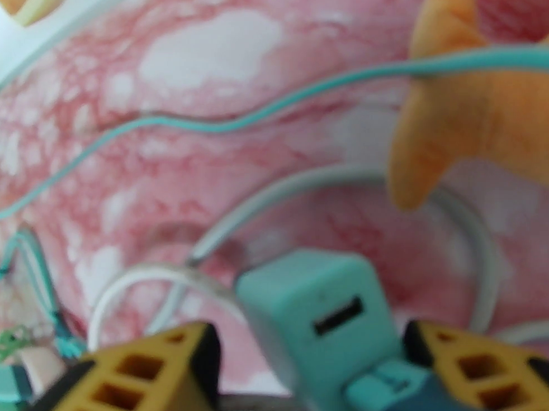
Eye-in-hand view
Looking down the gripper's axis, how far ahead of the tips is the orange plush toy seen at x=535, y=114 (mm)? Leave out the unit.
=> 11
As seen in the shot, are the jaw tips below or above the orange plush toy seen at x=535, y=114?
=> below
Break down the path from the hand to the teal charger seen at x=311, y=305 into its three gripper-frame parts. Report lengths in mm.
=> 2 to the left, then 25 up, then 6 back
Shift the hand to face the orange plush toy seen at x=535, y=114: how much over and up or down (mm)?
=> 48 to the right, then 62 up
